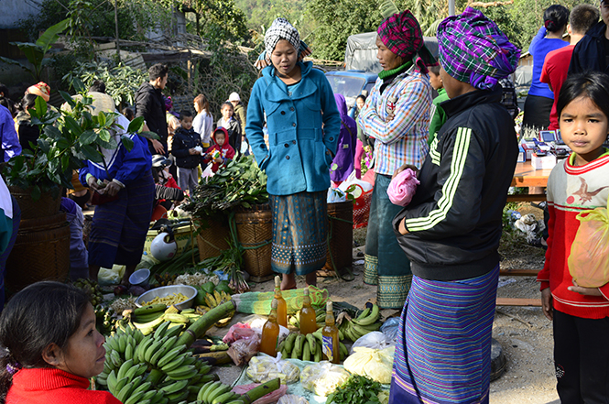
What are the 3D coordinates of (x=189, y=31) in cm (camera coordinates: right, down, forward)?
(-527, -779, 2273)

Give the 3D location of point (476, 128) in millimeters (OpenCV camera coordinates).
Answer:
(669, -285, 1932)

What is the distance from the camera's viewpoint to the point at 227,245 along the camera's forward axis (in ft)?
17.7

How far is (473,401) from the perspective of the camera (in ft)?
7.07

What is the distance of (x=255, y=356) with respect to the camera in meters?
3.29

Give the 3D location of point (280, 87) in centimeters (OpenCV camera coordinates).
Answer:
(-20, -94, 410)

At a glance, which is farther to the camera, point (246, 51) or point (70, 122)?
point (246, 51)

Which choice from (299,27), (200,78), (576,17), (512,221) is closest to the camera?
(576,17)

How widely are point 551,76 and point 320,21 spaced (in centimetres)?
2168

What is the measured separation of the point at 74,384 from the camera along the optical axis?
1.66m

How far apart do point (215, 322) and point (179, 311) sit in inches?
19.3

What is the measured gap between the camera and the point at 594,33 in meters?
3.66

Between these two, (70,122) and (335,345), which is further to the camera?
(70,122)

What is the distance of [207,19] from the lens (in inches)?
840

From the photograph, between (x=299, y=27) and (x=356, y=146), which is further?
(x=299, y=27)

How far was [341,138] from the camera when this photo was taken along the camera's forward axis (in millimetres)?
7559

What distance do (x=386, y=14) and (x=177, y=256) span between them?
3.38 meters

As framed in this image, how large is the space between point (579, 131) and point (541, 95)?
395 centimetres

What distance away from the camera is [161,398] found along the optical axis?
2.54 m

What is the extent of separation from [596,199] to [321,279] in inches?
131

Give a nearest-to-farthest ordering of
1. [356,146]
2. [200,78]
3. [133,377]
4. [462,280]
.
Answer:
[462,280]
[133,377]
[356,146]
[200,78]

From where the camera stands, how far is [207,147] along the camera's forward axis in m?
9.00

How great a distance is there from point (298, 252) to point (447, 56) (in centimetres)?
244
